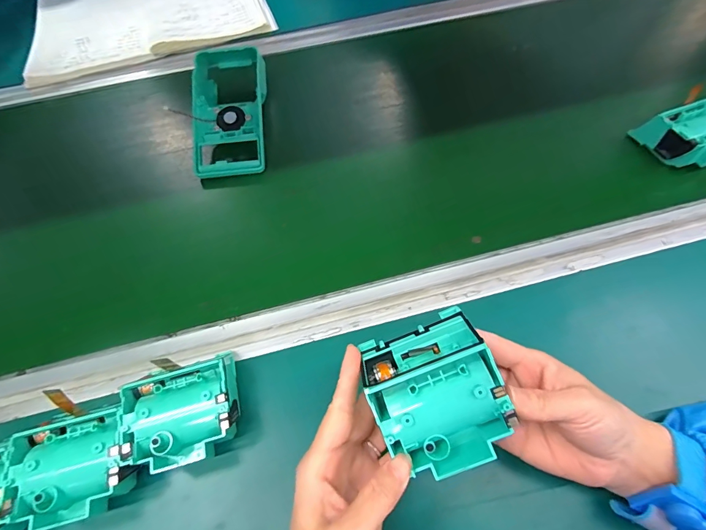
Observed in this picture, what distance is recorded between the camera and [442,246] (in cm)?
86.6

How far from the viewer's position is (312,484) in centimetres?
20.6

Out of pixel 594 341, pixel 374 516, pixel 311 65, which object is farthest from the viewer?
pixel 594 341

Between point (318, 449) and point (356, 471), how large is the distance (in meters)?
0.038

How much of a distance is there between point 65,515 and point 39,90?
0.552 m

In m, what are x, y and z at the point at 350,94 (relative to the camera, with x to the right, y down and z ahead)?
(-0.006, -0.350, 0.788)

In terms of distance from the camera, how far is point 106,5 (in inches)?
24.73

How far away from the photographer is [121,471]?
10.04 inches

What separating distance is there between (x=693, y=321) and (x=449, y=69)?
0.820m

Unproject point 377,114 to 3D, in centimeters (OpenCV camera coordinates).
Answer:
(5.1, -31.6, 80.3)

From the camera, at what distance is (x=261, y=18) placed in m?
0.582

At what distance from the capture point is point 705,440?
239 millimetres

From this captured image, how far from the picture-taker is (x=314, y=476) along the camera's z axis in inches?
8.17

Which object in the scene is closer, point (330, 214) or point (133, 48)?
point (133, 48)

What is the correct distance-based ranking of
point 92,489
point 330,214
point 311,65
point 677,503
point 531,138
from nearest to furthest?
point 677,503
point 92,489
point 531,138
point 311,65
point 330,214

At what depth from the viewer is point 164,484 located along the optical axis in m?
0.281

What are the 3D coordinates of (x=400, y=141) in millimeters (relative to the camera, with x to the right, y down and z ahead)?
(102, -264, 818)

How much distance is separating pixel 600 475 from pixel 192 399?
0.273 metres

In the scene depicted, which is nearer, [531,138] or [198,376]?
[198,376]

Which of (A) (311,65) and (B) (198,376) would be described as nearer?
(B) (198,376)

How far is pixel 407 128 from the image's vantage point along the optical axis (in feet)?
2.634

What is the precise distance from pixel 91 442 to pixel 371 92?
0.738 m

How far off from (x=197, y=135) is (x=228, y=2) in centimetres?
31.8
